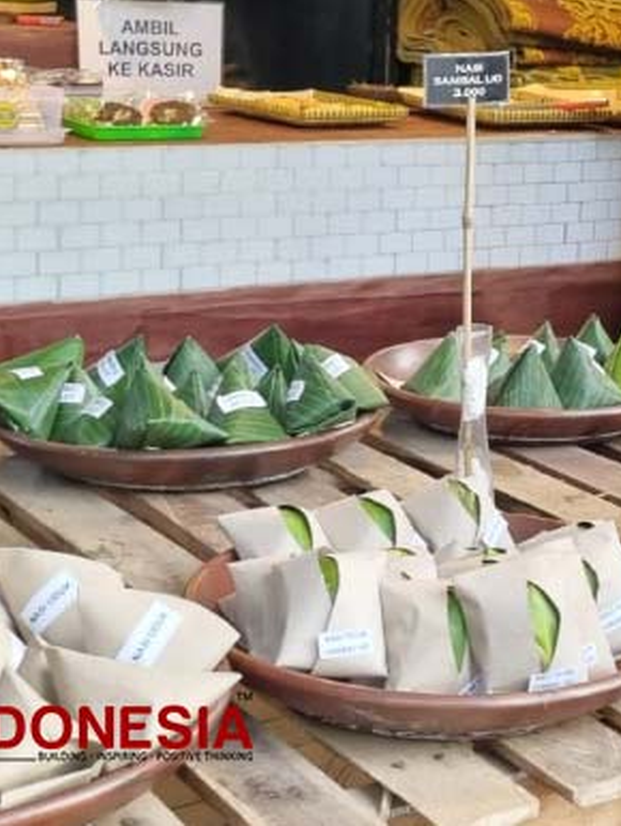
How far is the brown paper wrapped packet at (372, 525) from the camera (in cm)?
156.8
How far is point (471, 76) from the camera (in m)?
1.978
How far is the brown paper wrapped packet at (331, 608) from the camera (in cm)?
137.3
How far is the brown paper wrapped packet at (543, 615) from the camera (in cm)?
136.1
